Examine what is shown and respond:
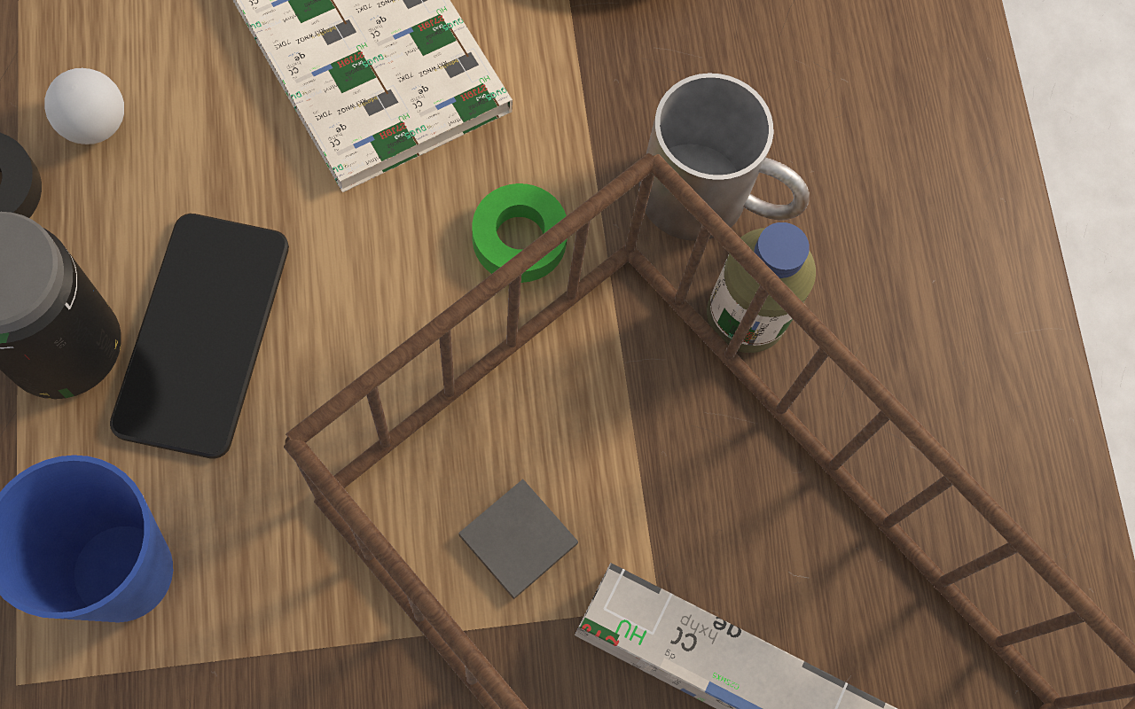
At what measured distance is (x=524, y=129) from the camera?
2.983 ft

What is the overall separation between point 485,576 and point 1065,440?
1.264 feet

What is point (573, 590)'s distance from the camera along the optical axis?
80.9cm

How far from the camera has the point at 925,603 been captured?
820 mm

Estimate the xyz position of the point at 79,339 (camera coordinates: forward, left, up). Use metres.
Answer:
(0.770, 0.284, 0.009)

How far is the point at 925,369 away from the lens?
87.0cm

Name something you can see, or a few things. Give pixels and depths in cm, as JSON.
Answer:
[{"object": "mug", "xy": [718, 144], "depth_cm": 90.1}]

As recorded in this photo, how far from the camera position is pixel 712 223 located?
29.10 inches

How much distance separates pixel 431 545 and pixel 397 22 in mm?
361

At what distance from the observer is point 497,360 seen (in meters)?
0.843

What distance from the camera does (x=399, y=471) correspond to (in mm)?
826

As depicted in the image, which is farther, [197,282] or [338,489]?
[197,282]

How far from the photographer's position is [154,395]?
82.4cm

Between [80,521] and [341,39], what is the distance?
0.363 meters

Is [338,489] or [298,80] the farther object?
[298,80]

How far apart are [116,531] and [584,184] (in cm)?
37.4

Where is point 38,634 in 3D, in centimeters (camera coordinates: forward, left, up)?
(78.2, 31.2, -16.5)

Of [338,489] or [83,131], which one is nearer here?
[338,489]
